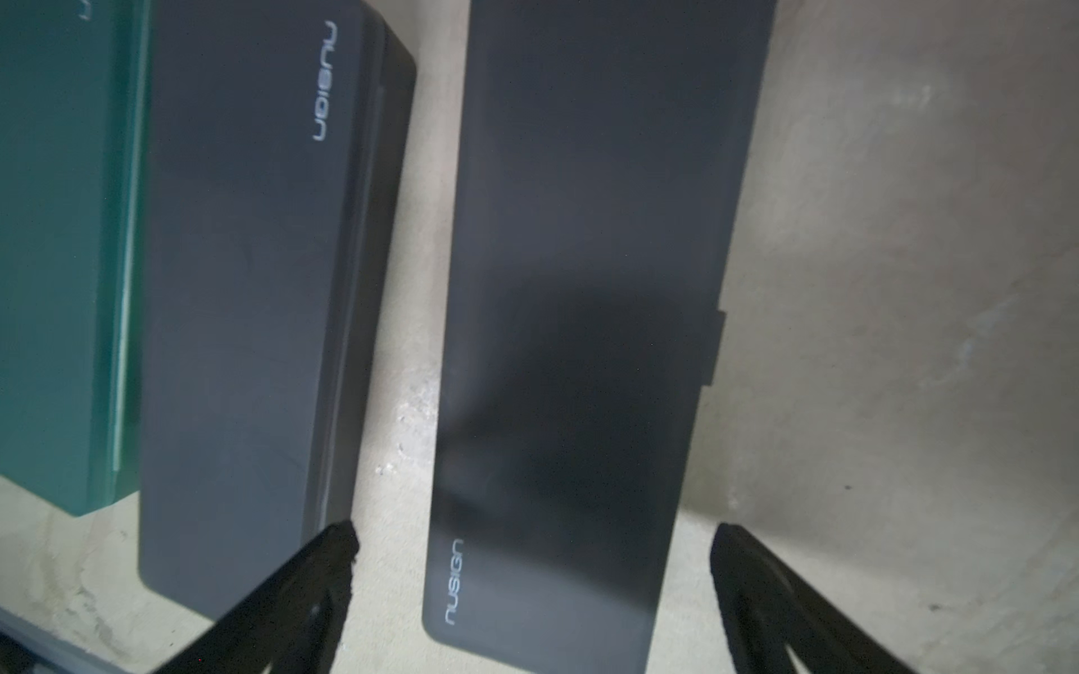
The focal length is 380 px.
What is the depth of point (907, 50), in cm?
9.5
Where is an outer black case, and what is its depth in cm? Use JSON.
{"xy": [271, 204], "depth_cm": 11.1}
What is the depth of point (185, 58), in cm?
11.1
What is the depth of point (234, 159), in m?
0.11
